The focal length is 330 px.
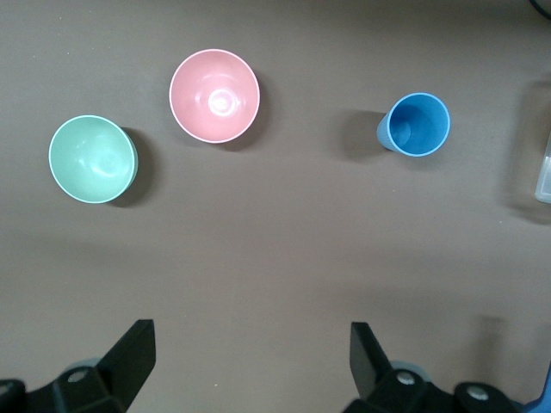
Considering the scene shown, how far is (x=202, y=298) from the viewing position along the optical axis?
22.74 inches

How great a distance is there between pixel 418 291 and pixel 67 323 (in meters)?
0.621

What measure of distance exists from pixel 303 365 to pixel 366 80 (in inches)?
19.40

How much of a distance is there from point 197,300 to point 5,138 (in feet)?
1.391

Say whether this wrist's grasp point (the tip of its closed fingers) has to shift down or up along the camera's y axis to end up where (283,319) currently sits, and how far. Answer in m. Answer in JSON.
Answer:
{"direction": "down", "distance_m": 0.134}

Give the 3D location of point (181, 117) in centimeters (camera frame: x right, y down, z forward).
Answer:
(-14.6, -13.7, 50.3)

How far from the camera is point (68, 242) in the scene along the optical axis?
0.574 m

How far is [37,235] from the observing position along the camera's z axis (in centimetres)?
57.4

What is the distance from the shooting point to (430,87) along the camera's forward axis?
520 mm

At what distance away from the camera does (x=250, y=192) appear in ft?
1.807

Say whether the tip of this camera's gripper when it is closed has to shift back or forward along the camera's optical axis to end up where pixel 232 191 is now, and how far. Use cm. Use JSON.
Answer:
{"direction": "forward", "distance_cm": 38.8}

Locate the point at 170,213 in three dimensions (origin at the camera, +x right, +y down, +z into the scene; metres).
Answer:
(-0.181, 0.010, 0.561)

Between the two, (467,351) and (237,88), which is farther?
(467,351)

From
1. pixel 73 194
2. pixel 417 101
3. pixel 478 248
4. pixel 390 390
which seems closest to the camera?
pixel 390 390

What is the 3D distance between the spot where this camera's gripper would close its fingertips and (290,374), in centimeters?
48.9

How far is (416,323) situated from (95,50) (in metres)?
0.699

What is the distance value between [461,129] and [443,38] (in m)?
0.143

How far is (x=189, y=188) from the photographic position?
0.554 meters

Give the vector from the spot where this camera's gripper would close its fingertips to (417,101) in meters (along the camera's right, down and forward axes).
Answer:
(0.201, -0.205, 0.289)

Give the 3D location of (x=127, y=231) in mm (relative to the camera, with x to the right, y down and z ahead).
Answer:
(-256, 41, 568)

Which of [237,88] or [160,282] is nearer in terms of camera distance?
[237,88]

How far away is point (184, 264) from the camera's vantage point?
0.571 meters

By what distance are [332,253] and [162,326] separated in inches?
12.86

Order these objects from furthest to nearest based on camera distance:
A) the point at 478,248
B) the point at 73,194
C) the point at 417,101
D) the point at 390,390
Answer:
the point at 478,248 → the point at 73,194 → the point at 417,101 → the point at 390,390

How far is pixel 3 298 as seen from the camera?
0.591m

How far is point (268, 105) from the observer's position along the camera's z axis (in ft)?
1.745

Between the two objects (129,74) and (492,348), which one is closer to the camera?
(129,74)
